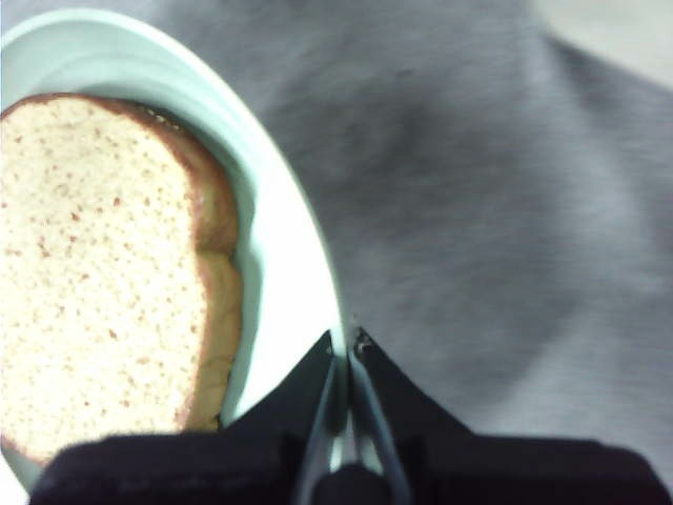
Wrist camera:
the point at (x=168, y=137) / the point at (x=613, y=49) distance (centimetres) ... 17.2
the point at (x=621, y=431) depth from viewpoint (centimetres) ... 18.4
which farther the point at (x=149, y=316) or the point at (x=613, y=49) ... point at (x=613, y=49)
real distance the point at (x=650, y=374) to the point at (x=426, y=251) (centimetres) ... 10.2
